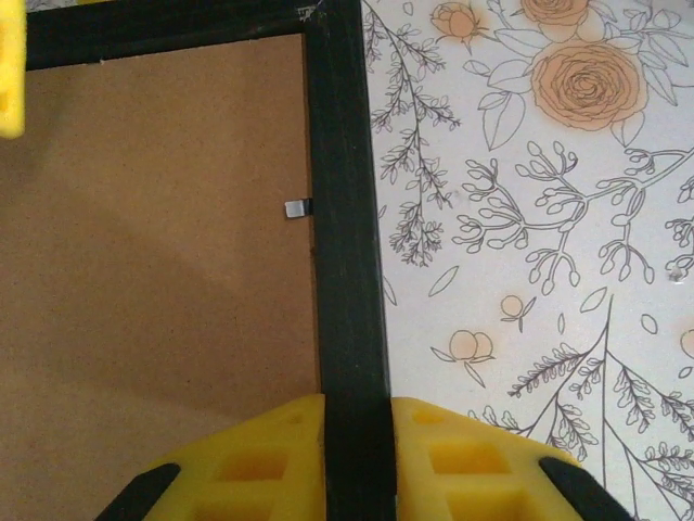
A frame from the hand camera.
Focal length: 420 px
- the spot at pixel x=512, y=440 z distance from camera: 6.9 cm
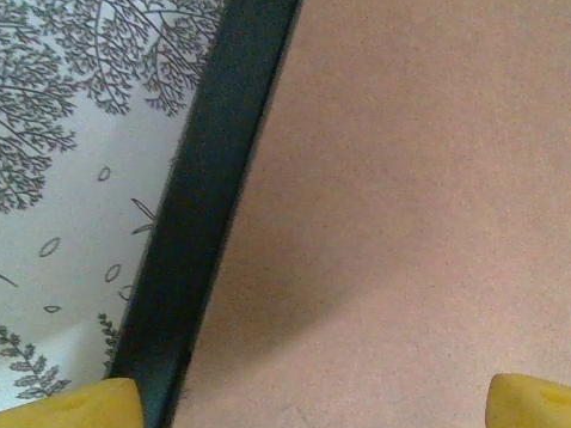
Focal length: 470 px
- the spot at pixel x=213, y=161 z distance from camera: 11.2 cm
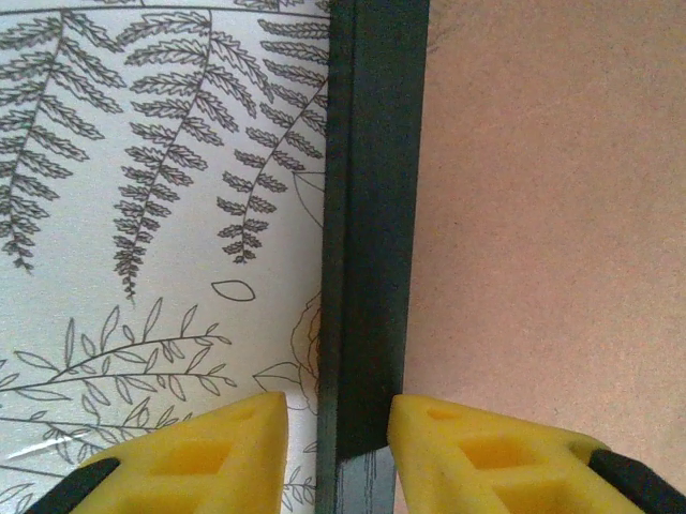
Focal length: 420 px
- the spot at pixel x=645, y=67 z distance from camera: 11.3 cm
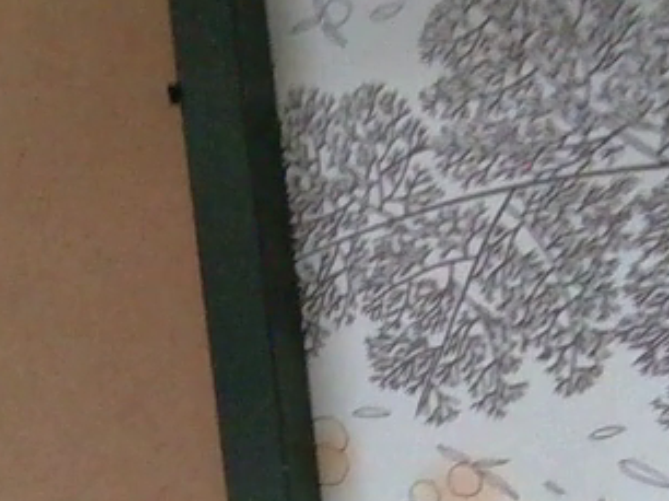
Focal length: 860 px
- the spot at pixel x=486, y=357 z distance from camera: 16.6 cm
